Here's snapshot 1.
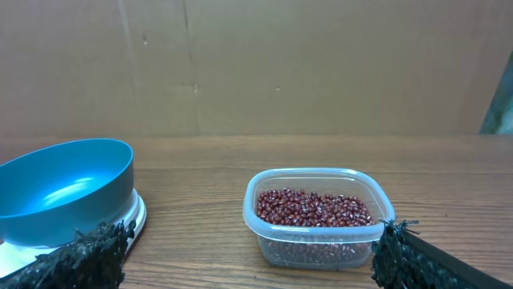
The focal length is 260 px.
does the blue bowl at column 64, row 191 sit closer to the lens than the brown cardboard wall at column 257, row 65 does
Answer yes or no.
yes
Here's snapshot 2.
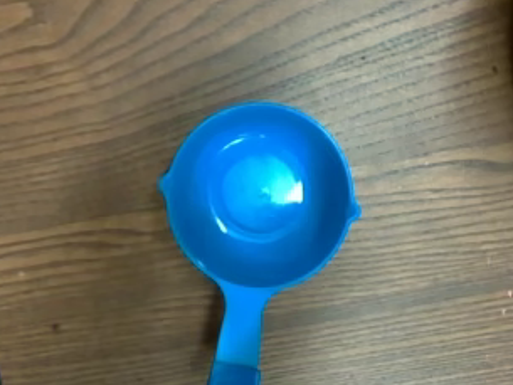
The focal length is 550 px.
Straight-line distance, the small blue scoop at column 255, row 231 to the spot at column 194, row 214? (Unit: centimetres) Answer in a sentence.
As the crow flies, the small blue scoop at column 255, row 231 to the spot at column 194, row 214 is 3.9 centimeters.
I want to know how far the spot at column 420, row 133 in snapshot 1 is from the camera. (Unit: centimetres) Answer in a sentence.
From where the picture was taken, the spot at column 420, row 133 in snapshot 1 is about 60.4 centimeters away.
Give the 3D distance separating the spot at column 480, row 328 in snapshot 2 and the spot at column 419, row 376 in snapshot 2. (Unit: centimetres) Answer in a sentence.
Measured in 3D, the distance from the spot at column 480, row 328 in snapshot 2 to the spot at column 419, row 376 in snapshot 2 is 4.3 centimeters.
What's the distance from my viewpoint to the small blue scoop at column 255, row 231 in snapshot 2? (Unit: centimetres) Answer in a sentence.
As far as I can tell, the small blue scoop at column 255, row 231 in snapshot 2 is 29.8 centimeters from the camera.
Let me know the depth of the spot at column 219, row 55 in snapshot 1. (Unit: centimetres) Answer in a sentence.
The scene depth at the spot at column 219, row 55 in snapshot 1 is 56.4 centimeters.
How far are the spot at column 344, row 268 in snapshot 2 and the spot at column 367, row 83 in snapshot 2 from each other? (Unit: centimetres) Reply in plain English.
Straight-line distance, the spot at column 344, row 268 in snapshot 2 to the spot at column 367, row 83 in snapshot 2: 10.2 centimeters.
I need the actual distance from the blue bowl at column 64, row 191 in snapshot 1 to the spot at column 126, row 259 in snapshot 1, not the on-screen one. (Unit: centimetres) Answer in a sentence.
The straight-line distance between the blue bowl at column 64, row 191 in snapshot 1 and the spot at column 126, row 259 in snapshot 1 is 14.6 centimeters.
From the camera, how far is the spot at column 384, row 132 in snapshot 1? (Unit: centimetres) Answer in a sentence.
The distance between the camera and the spot at column 384, row 132 in snapshot 1 comes out to 61.0 centimeters.
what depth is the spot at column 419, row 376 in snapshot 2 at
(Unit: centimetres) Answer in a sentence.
The spot at column 419, row 376 in snapshot 2 is at a depth of 30.4 centimeters.
